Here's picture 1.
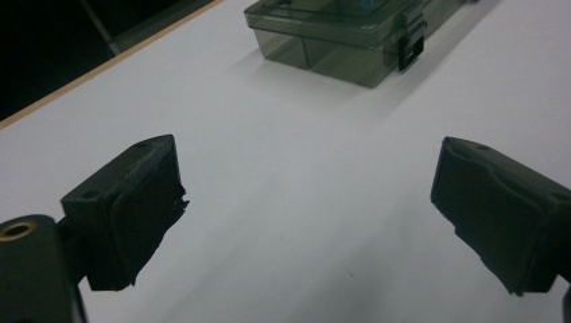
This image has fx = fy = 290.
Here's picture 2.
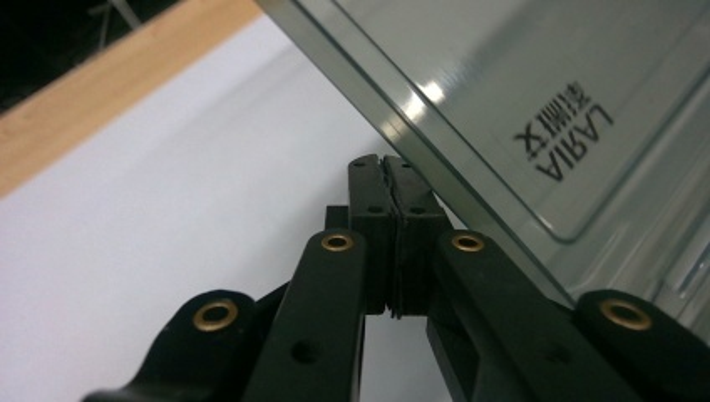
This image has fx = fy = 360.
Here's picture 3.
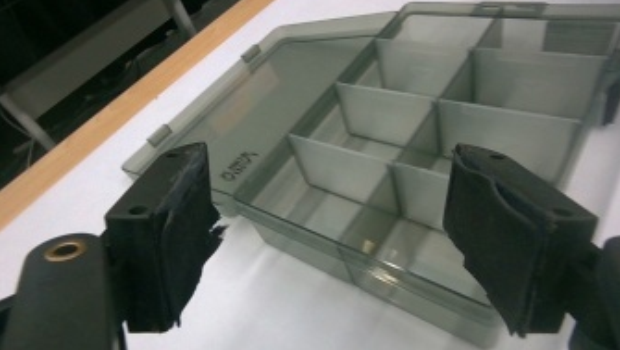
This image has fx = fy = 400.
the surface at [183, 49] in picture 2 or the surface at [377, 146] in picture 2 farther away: The surface at [183, 49] in picture 2.
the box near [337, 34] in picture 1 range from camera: 197 millimeters.
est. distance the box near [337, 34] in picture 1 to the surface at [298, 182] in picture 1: 105 millimeters.
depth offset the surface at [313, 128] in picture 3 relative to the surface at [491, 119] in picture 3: 41 millimeters.
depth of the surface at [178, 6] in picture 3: 1734 millimeters.
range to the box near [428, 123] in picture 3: 207 millimeters.
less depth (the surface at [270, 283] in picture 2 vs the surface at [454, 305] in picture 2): The surface at [454, 305] in picture 2.
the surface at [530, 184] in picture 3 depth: 86 millimeters.
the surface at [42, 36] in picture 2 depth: 1171 millimeters.
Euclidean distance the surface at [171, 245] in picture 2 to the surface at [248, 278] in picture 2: 36 millimeters.
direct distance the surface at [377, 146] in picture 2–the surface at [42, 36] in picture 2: 1537 millimeters.
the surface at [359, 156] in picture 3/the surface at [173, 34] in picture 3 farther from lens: The surface at [173, 34] in picture 3.
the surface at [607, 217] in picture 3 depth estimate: 186 millimeters.
